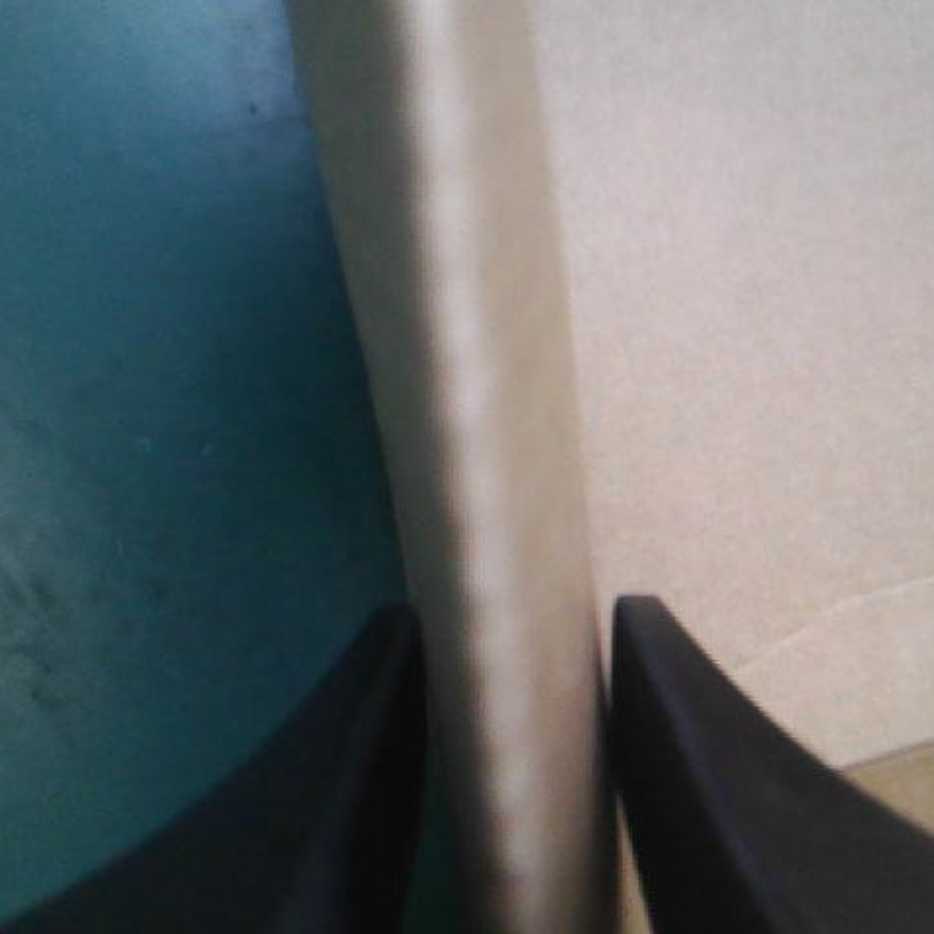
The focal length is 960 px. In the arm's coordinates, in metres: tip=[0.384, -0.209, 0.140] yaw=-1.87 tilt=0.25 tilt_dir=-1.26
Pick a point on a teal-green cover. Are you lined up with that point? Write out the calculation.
Teal-green cover: pixel (92, 390)
Spot straight below the gripper: (522, 671)
Offset right in the image ≈ -0.059 m
Offset up in the image ≈ 0.029 m
Image right, in the arm's axes = (cos(yaw), sin(yaw)) = (cos(-1.87), sin(-1.87)) = (-0.295, -0.956)
Image up, in the arm's axes = (-sin(yaw), cos(yaw)) = (0.956, -0.295)
Move = offset right × image right + offset up × image up = -0.059 × (-0.295, -0.956) + 0.029 × (0.956, -0.295) = (0.045, 0.048) m
Goal = tip + move = (0.384, -0.209) + (0.045, 0.048) = (0.429, -0.161) m
Length of the move = √(0.045² + 0.048²) = 0.066 m
Lined up (within 0.02 m)? 0.066 ≥ 0.02, so no
